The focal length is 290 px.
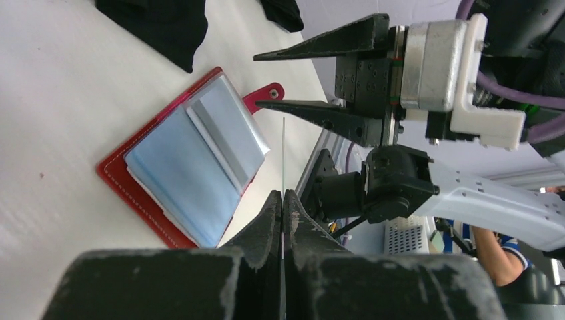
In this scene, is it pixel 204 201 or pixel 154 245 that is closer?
pixel 154 245

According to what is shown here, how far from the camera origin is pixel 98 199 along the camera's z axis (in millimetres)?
162

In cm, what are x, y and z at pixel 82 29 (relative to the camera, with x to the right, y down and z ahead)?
(-12.5, -8.0, 17.3)

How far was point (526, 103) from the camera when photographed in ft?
0.707

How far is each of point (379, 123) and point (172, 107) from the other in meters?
0.153

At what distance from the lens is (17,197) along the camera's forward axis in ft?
0.431

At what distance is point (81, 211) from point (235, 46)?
0.763 ft

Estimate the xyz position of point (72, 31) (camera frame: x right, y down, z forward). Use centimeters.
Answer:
(-12.7, -7.6, 16.8)

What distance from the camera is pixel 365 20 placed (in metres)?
0.185

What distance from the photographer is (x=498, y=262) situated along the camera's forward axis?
3.812 ft

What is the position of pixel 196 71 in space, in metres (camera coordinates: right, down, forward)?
(-0.080, -0.080, 0.256)

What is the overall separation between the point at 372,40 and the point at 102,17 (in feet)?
0.578

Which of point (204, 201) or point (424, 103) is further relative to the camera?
point (204, 201)

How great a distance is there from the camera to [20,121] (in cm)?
13.8

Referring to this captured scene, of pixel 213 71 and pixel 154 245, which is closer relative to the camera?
pixel 154 245

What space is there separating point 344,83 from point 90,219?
21.6 centimetres

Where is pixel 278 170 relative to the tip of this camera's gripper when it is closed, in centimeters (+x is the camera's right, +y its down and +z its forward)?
(-0.8, -0.7, 19.8)

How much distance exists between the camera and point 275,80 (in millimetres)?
389

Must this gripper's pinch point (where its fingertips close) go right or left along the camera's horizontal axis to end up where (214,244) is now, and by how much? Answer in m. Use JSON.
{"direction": "left", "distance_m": 0.054}

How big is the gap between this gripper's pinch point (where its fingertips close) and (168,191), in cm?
8.8

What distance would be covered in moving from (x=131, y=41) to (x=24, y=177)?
115 millimetres

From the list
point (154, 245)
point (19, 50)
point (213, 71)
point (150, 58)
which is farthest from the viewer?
point (213, 71)

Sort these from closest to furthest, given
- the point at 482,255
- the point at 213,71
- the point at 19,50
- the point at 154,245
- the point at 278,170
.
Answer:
the point at 19,50 → the point at 154,245 → the point at 213,71 → the point at 278,170 → the point at 482,255

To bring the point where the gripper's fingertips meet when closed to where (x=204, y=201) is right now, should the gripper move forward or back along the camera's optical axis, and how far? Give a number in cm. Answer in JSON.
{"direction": "forward", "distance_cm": 7.0}

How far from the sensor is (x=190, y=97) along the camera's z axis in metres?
0.233

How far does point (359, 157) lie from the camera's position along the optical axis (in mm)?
637

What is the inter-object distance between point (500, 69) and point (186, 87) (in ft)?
0.831
